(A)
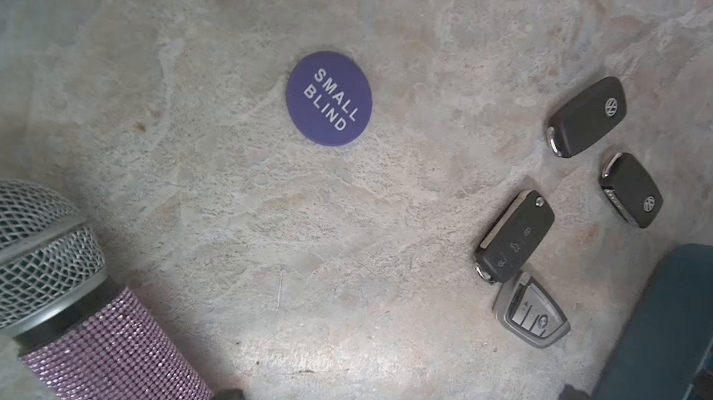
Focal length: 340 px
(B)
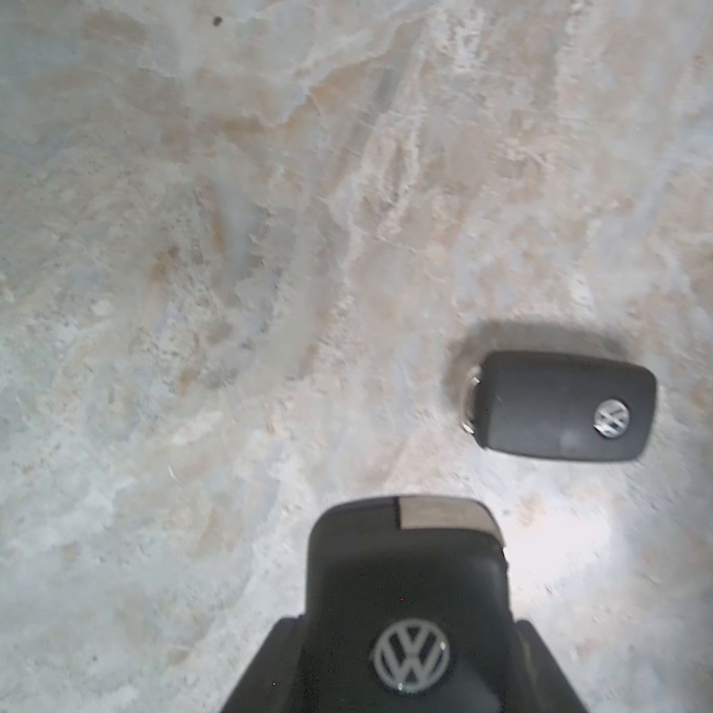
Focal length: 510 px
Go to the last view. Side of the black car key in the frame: right.
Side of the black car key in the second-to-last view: right.
